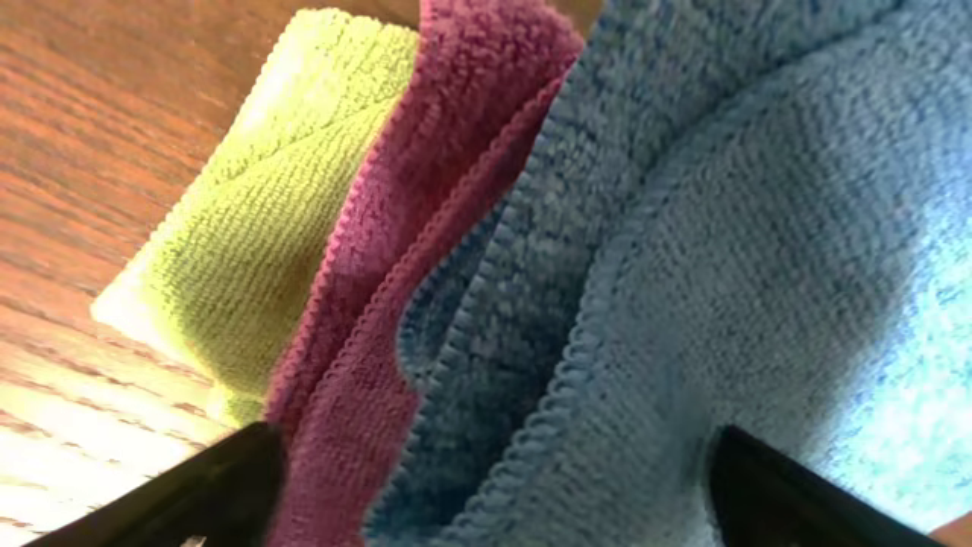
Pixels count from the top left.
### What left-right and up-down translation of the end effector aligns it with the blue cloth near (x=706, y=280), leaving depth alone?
It needs 4.0 cm to the right and 3.2 cm up.

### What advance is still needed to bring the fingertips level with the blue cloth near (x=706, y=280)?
0.9 cm.

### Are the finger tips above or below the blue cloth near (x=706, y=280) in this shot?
In the shot, the finger tips are below the blue cloth near (x=706, y=280).

